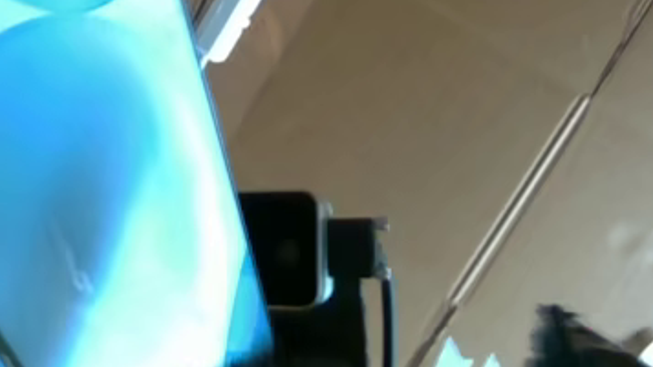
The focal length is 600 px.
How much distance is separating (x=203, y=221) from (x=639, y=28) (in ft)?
3.140

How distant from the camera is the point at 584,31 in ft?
2.987

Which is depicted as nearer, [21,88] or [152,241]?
[21,88]

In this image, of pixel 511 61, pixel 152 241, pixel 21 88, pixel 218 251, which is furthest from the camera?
pixel 511 61

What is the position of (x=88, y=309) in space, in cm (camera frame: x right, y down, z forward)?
(-3.5, 1.9, 8.8)

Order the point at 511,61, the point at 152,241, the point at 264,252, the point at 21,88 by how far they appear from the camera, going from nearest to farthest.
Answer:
1. the point at 21,88
2. the point at 152,241
3. the point at 264,252
4. the point at 511,61

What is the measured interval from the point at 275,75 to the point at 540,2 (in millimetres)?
431

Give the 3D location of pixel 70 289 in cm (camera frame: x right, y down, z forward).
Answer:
(-3.6, 1.5, 8.4)

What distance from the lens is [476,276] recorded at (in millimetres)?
956

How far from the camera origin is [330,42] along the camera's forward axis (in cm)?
94.9

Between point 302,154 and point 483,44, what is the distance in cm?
33.4

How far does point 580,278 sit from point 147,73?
0.958 meters

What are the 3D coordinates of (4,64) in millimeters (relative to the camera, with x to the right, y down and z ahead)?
(-39, -14, 69)

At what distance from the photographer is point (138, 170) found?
0.099 m

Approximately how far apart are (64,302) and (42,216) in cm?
1.3

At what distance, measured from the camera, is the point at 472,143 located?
36.99 inches

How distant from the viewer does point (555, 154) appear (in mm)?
931

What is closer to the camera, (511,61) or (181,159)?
(181,159)

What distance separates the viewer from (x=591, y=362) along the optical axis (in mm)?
88

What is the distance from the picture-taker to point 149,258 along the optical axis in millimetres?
104

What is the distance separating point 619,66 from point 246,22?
0.627 metres

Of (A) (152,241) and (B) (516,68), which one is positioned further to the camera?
(B) (516,68)

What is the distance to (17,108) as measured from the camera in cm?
7.2
